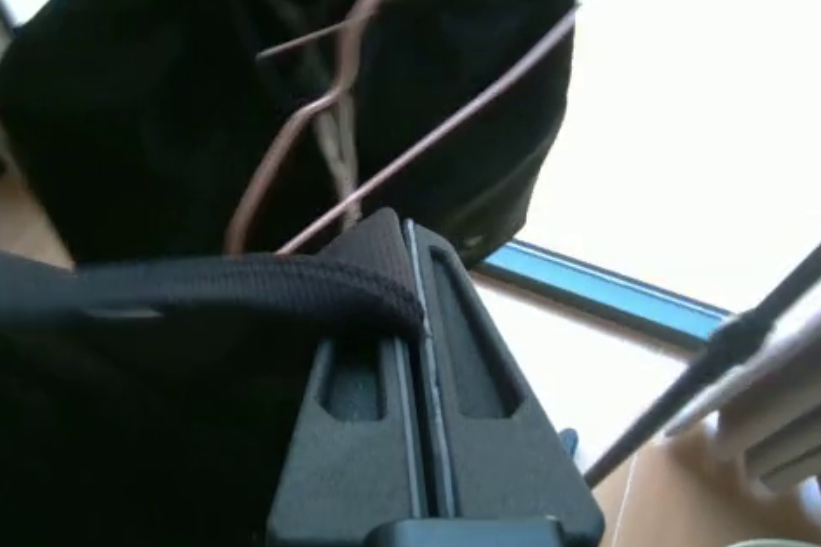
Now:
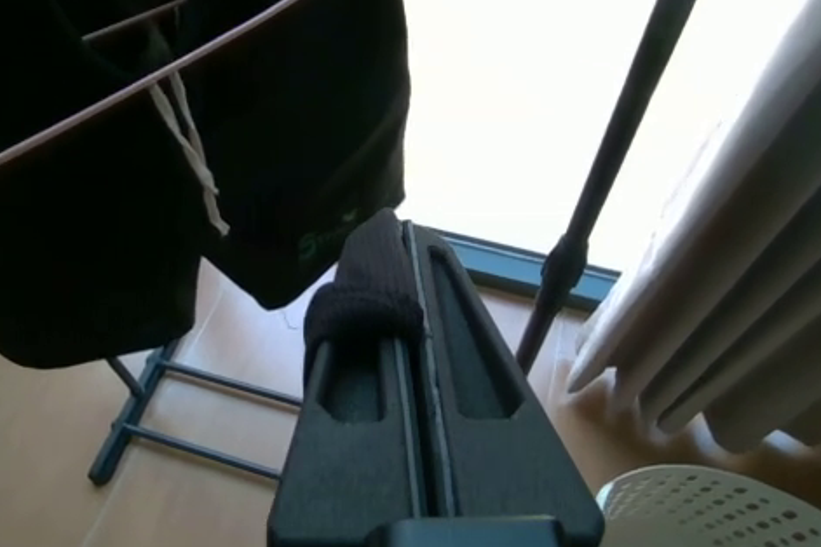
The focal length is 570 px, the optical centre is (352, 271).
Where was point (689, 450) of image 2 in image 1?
[795, 510]
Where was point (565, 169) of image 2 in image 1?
[691, 197]
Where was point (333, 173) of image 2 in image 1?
[469, 203]
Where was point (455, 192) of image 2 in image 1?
[562, 207]
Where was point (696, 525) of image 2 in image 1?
out of view
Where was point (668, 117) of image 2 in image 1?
out of view
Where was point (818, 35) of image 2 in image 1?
out of view
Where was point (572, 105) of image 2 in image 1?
[713, 131]
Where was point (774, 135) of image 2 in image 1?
out of view
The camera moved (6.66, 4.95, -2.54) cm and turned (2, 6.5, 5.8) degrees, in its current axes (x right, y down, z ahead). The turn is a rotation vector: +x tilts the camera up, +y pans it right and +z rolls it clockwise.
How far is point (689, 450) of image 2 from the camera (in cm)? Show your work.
Match in image 1: (795, 510)
Lens distortion: too large to triangulate
Depth by eye ≈ 121.8 cm
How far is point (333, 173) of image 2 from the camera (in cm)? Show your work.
Match in image 1: (469, 203)
Lens distortion: small
Corrected for the turn = (469, 203) rotated by (-2, -6.5, -5.8) degrees = (396, 216)
Shift in x = 396 - 333 = 63 px
Pixels from centre = 396 - 352 = 44 px
Depth = (focal length × move right - pixels from centre × move ahead) / shift = (570 × 6.66 - 44 × (-2.54)) / 63 = (3796.2 - (-111.76)) / 63 = 3907.96 / 63 = 62.0 cm
